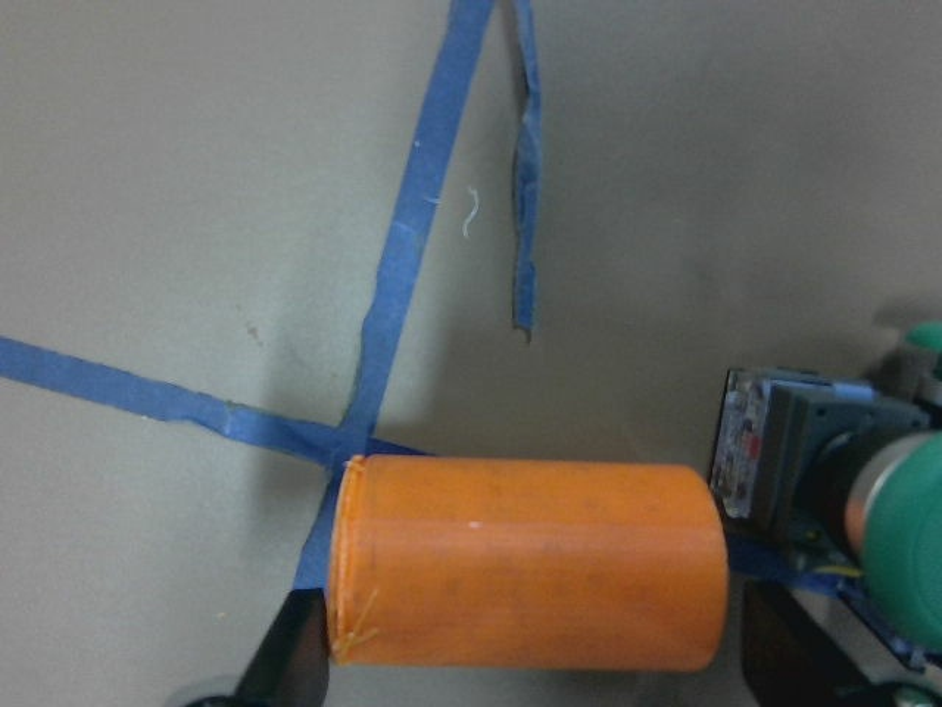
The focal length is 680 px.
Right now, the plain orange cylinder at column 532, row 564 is 3 centimeters from the gripper tips.
